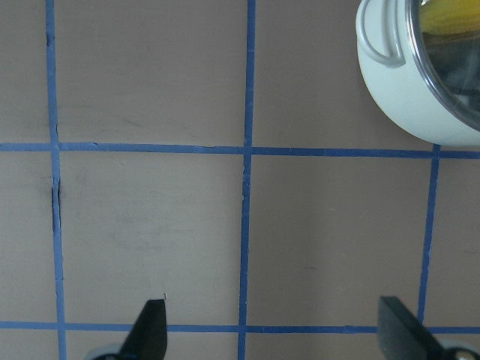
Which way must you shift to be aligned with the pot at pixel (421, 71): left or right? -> That's right.
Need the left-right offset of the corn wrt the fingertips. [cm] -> Estimate: 18.9 centimetres to the right.
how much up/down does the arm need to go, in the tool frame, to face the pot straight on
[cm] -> Move 13.7 centimetres up.
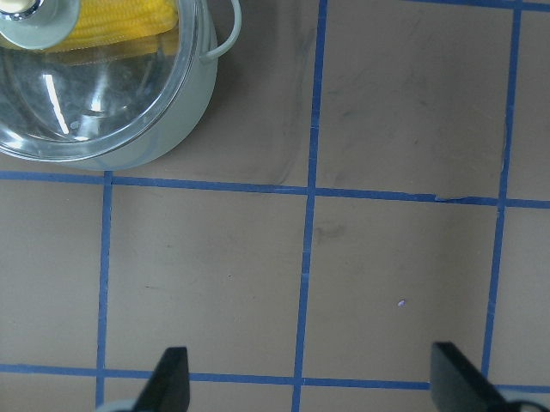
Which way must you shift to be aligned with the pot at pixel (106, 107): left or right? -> That's left.
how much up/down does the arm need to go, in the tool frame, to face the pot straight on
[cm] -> Move 13.8 centimetres up.
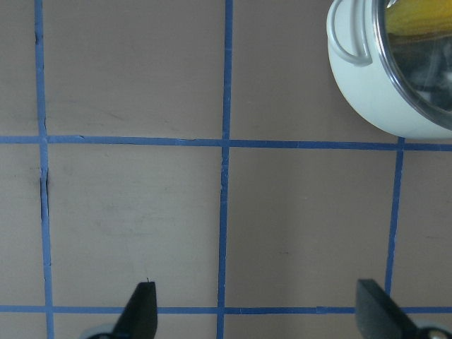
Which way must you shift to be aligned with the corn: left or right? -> That's right.
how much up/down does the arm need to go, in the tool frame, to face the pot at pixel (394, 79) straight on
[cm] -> Move 12.7 centimetres up.
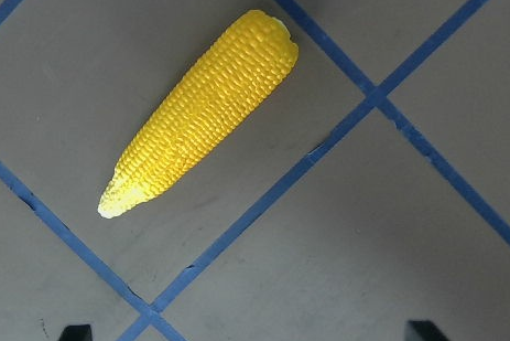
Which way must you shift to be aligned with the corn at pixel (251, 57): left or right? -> That's right.
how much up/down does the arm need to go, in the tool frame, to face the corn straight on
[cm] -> Move 9.9 centimetres up.
